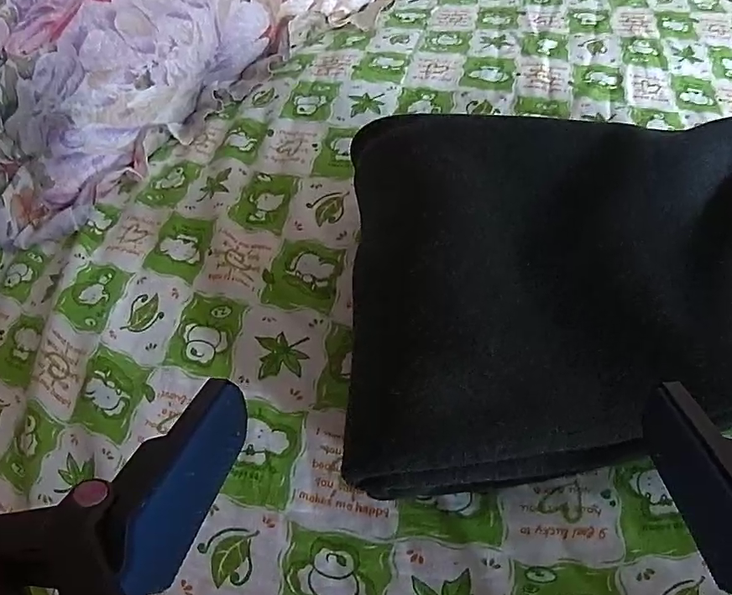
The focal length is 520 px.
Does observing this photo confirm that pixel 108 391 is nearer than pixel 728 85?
Yes

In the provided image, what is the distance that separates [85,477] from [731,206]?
1.002ft

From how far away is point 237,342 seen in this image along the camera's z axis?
0.249 m

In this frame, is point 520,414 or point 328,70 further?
point 328,70

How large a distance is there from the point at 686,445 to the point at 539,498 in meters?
0.108

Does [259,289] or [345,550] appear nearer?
[345,550]

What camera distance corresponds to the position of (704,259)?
16.6 cm

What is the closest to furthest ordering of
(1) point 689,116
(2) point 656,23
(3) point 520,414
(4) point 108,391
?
1. (3) point 520,414
2. (4) point 108,391
3. (1) point 689,116
4. (2) point 656,23

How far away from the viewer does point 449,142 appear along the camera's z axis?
208mm

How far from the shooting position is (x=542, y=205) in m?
0.189

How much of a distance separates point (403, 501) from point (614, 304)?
10.7 centimetres

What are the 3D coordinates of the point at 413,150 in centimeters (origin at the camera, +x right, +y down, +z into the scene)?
(1.9, -6.1, 20.9)

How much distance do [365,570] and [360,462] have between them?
52mm

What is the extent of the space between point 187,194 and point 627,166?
26.3 centimetres

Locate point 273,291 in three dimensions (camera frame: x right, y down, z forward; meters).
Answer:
(-0.048, -0.002, 0.266)

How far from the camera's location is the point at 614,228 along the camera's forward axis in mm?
178

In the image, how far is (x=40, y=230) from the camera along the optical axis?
31.4cm

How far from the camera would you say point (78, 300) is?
272mm

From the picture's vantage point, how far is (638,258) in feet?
0.562

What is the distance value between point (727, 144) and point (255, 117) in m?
0.311

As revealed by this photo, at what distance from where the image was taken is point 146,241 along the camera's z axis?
0.299 meters

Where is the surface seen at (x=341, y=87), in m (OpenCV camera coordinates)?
(-0.022, -0.155, 0.365)

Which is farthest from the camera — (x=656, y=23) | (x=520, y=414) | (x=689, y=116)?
(x=656, y=23)
